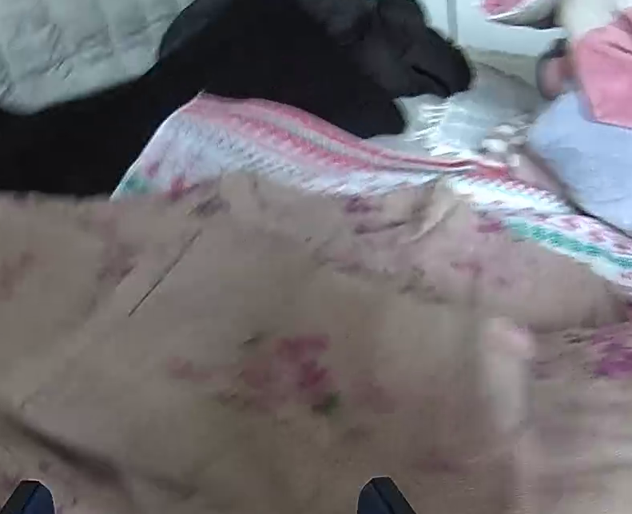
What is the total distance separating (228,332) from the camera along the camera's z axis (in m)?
0.265

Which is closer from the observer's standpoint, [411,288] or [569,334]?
[569,334]

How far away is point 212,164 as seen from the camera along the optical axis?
44.8cm

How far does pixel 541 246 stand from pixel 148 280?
0.262 meters

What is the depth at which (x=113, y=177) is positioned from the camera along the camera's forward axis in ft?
1.438

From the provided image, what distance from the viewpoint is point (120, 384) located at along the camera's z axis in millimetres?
231

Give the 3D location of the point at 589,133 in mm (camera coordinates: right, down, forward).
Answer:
(233, -111, 362)

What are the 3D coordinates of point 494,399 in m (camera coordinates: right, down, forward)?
(0.088, 0.063, 0.219)

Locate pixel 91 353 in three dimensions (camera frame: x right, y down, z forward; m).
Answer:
(-0.123, 0.052, 0.248)

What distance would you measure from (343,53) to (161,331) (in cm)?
48.6

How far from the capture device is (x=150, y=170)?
1.432 feet

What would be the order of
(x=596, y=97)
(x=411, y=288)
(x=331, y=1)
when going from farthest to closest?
(x=331, y=1) → (x=596, y=97) → (x=411, y=288)

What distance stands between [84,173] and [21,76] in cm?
41.4

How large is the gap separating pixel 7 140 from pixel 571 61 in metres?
0.558

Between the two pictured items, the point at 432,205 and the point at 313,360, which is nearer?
the point at 313,360

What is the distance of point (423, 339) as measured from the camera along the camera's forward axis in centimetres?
25.7

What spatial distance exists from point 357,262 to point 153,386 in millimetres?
150

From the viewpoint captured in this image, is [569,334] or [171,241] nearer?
[569,334]

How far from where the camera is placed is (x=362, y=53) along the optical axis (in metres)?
0.711

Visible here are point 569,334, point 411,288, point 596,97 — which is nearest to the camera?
point 569,334

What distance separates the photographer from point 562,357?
0.769 feet

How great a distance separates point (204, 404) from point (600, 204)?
36.8 cm

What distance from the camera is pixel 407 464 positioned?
7.65 inches
